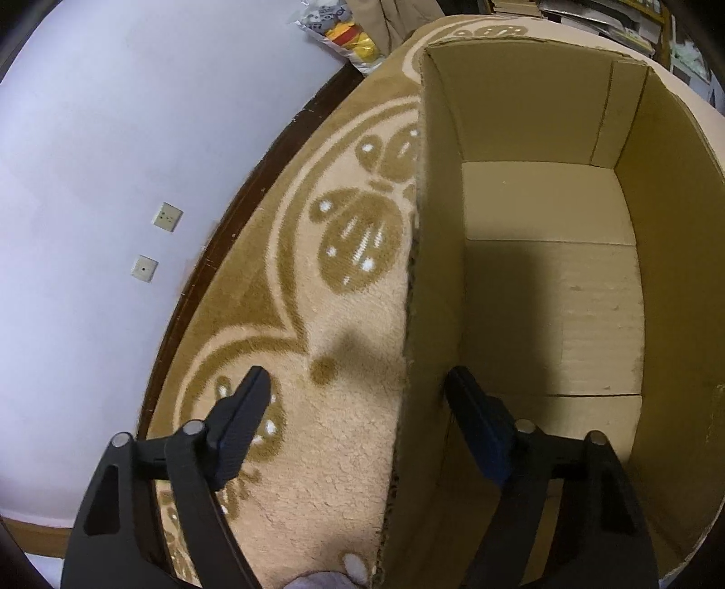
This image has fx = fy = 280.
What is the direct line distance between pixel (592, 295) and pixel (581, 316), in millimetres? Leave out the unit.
16

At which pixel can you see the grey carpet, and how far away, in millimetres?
not in this picture

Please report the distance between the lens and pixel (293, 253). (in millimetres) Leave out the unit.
254

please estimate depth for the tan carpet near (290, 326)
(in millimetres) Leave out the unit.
232

